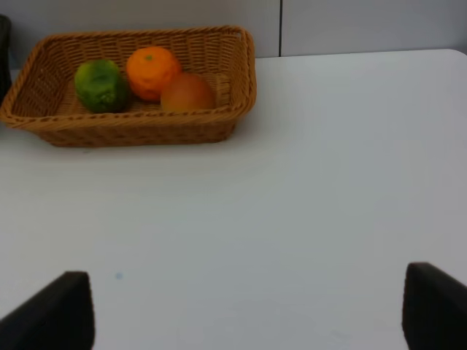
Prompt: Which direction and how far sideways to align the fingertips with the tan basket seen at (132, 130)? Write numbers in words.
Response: left: twelve centimetres

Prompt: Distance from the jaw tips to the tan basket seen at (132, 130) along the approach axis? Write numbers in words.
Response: thirty-nine centimetres

